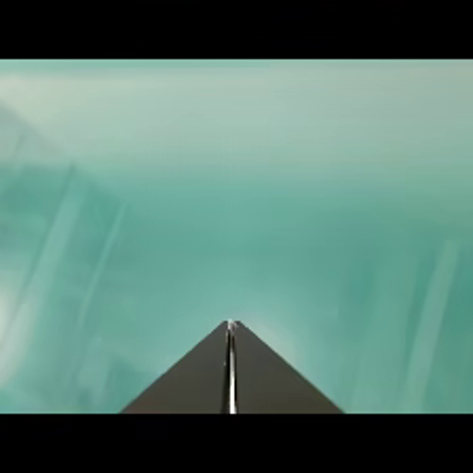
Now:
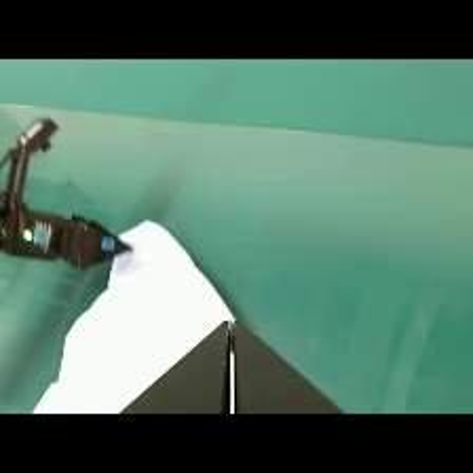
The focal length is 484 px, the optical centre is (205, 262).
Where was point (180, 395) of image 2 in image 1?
on the gripper
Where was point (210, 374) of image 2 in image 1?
on the gripper
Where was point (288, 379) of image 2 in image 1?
on the gripper
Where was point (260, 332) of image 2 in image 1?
[249, 299]
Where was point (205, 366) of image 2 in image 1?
on the gripper
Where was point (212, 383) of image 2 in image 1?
on the gripper
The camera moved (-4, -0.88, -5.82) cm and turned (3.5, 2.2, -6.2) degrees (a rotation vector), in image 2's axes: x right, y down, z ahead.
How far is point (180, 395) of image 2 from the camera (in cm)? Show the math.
Same point in image 1: it moves with the camera, so can't triangulate
Estimated depth ≈ 11.0 cm
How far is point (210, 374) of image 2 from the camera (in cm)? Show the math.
Same point in image 1: it moves with the camera, so can't triangulate
Estimated depth ≈ 12.2 cm
